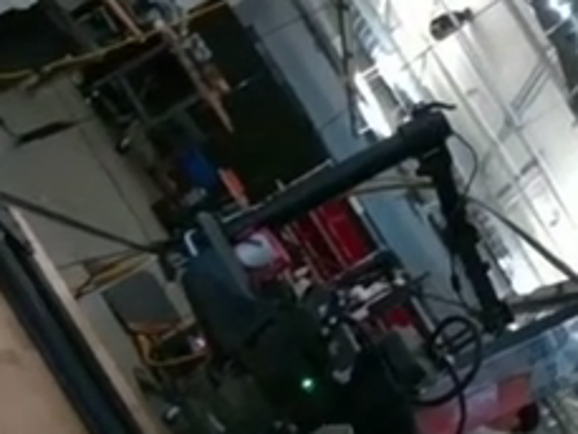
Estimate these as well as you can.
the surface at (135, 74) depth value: 5.70 metres
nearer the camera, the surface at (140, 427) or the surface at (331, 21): The surface at (140, 427)
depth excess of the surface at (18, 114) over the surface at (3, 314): 3.99 metres
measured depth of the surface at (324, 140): 5.69 metres
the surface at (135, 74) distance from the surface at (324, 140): 1.28 metres
